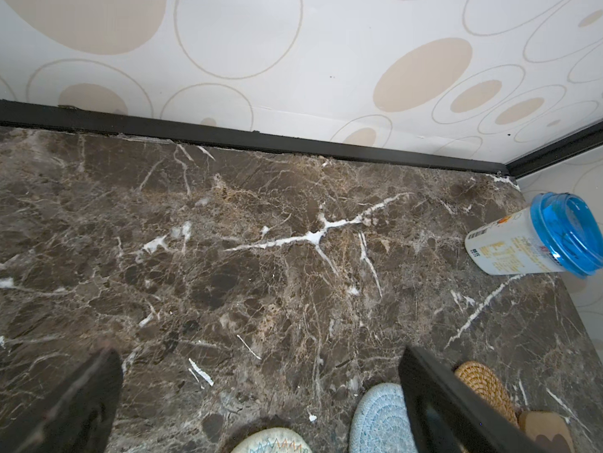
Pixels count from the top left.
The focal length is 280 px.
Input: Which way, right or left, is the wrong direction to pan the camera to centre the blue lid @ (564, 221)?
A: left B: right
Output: A
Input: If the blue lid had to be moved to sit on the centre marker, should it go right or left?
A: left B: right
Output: A
